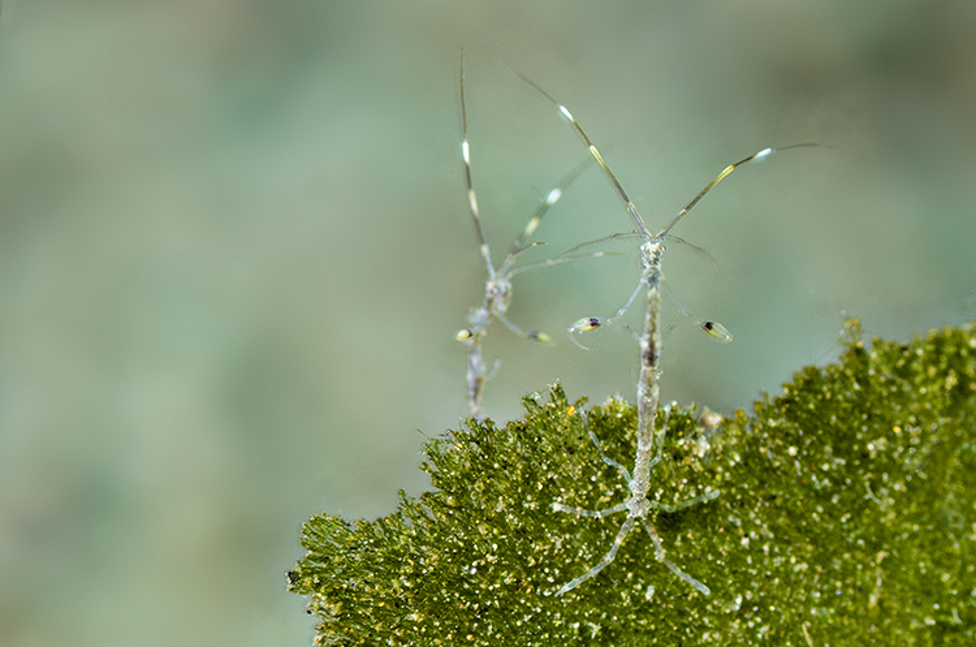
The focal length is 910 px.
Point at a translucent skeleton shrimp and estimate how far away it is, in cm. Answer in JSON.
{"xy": [647, 367], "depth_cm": 3.2}
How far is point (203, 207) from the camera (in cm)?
4.1
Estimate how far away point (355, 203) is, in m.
0.040
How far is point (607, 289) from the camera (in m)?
0.038
